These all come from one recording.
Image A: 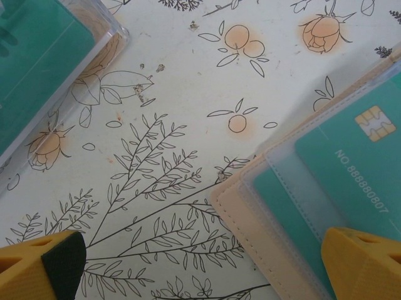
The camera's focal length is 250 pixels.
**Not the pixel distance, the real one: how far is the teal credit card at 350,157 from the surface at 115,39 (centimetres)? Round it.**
approximately 12 centimetres

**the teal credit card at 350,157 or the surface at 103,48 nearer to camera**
the teal credit card at 350,157

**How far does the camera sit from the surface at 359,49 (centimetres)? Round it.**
approximately 11 centimetres

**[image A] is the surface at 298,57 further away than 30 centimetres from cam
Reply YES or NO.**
NO

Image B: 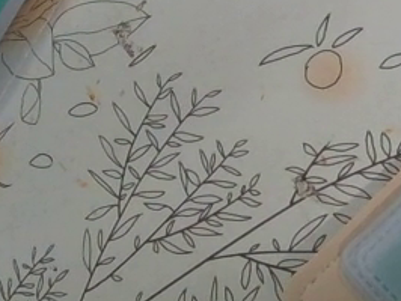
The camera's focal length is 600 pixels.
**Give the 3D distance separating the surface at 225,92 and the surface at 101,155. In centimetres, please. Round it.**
approximately 3 centimetres

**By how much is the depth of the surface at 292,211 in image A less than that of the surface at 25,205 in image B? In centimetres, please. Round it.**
5 centimetres

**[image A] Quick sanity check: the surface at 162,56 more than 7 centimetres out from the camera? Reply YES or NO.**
YES

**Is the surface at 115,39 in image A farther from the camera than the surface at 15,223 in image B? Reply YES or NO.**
NO

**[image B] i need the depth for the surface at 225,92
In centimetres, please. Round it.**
approximately 13 centimetres

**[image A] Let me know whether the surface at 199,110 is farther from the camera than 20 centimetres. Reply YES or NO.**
NO

